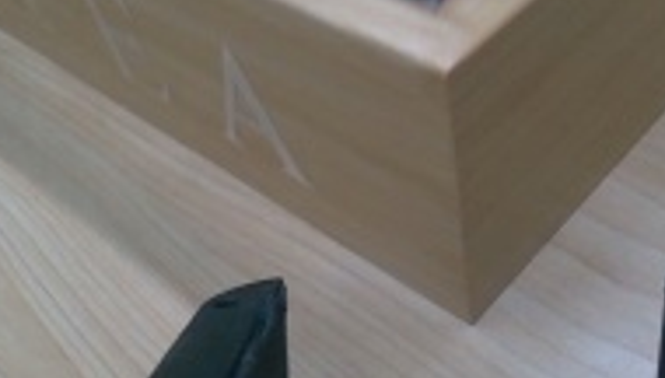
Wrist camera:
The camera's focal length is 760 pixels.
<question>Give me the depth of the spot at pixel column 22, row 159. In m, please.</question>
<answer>It's 0.245 meters away.</answer>
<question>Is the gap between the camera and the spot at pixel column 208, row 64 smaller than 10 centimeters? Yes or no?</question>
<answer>No.</answer>
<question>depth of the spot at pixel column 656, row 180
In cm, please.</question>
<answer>Looks like 19.2 centimeters.</answer>
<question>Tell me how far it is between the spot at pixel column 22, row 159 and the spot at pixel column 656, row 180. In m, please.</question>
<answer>The distance is about 0.186 meters.</answer>
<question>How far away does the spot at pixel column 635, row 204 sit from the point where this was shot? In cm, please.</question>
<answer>Estimated at 18.8 centimeters.</answer>
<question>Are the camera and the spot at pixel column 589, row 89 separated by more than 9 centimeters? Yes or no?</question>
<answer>Yes.</answer>
